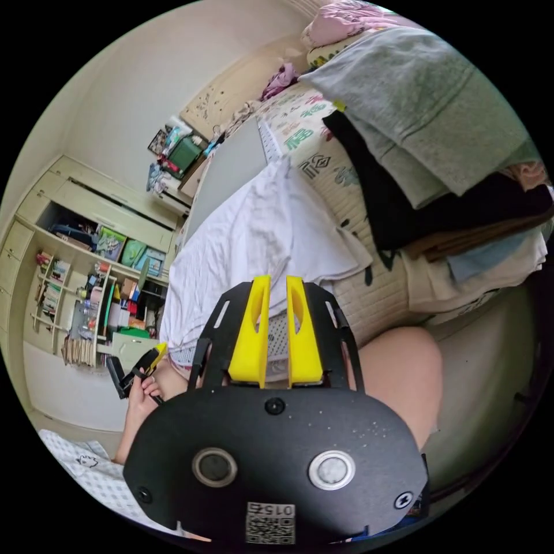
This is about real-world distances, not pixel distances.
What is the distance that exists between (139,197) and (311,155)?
9.251 ft

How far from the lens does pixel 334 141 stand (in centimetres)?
26.5

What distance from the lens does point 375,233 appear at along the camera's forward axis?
0.158 metres

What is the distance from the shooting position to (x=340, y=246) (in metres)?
0.197

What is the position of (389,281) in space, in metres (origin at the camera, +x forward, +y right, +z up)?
(0.156, 0.129, -0.003)

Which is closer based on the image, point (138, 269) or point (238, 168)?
point (238, 168)

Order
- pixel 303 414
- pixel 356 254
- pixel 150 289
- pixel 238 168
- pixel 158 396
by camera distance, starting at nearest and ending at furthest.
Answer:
pixel 303 414 < pixel 356 254 < pixel 158 396 < pixel 238 168 < pixel 150 289

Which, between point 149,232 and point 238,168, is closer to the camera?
point 238,168

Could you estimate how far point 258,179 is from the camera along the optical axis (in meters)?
0.338

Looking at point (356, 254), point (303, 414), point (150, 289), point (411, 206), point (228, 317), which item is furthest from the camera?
point (150, 289)

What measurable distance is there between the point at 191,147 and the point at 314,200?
1993 mm

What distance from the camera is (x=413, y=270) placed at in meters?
0.136

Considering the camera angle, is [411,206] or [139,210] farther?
[139,210]

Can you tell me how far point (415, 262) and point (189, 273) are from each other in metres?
0.473

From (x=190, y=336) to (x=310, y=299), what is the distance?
33.3cm

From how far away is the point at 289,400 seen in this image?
0.045 m

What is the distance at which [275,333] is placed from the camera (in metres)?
0.218

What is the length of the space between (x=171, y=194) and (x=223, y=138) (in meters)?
0.968

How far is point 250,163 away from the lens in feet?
1.515

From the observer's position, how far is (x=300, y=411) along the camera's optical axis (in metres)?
0.042

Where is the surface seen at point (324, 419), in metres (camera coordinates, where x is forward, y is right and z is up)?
(0.039, 0.016, -0.045)

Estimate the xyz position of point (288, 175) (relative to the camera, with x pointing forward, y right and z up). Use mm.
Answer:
(304, 29, 222)

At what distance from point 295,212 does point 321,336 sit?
9.39 inches
